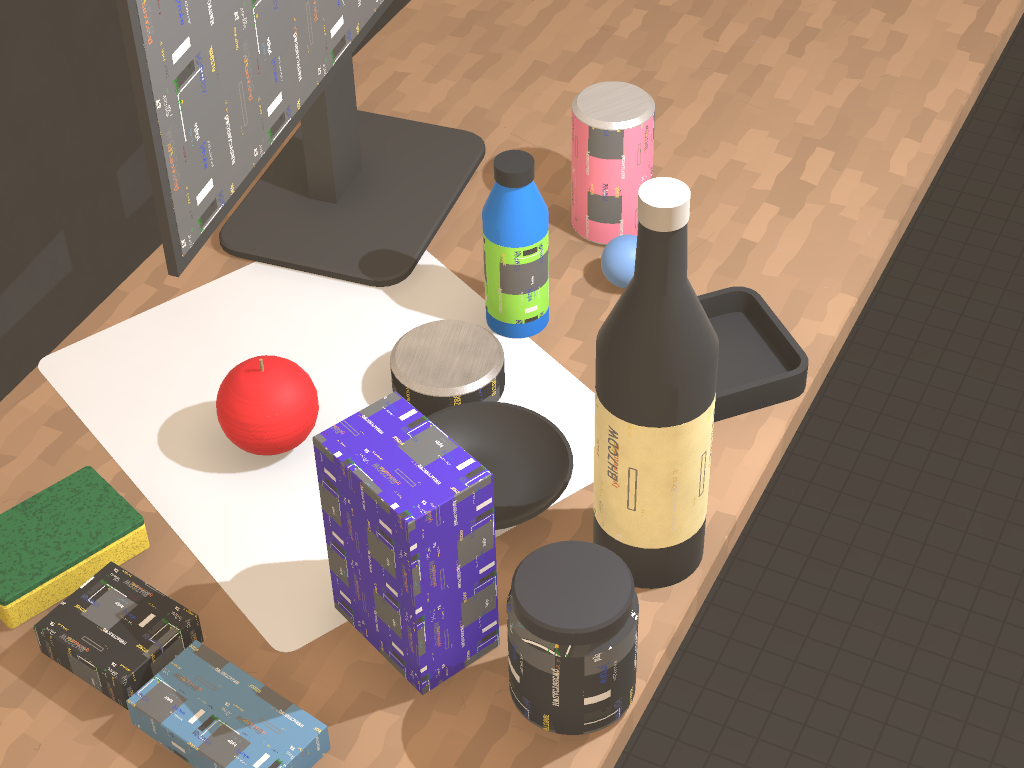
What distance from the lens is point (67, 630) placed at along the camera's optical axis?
1.154m

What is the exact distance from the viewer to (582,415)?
133.2 cm

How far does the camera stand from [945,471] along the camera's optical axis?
254.9 centimetres

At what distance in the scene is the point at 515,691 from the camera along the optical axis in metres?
1.119

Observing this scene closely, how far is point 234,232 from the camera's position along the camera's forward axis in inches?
58.62

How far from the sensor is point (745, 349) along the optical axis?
1.379m

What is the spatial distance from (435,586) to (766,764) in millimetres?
1205

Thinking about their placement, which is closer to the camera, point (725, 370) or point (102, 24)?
point (725, 370)

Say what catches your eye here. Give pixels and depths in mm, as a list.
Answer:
- monitor [244, 108]: 1283 mm
- sponge [63, 542]: 1208 mm

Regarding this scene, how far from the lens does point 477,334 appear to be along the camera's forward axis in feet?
4.426

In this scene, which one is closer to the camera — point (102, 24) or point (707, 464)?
point (707, 464)

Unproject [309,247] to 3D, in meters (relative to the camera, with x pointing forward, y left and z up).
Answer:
(1.472, 0.166, 0.112)

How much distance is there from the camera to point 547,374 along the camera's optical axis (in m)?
1.367

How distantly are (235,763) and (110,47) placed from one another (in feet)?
2.932

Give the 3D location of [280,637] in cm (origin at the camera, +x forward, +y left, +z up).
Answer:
(118.2, 15.2, -16.7)

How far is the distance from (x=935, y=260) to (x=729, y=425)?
1.679 metres

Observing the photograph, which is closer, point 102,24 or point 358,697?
point 358,697

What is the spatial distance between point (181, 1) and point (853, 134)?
0.674 metres
